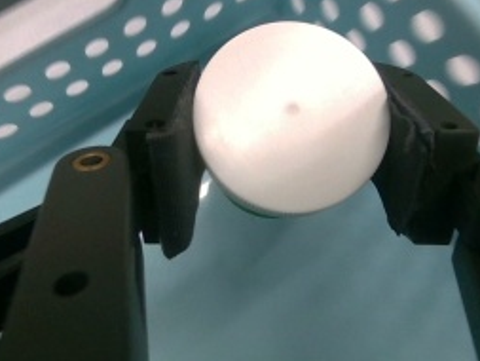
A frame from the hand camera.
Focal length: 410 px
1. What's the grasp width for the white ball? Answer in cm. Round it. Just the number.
4
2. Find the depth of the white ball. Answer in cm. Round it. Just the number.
8
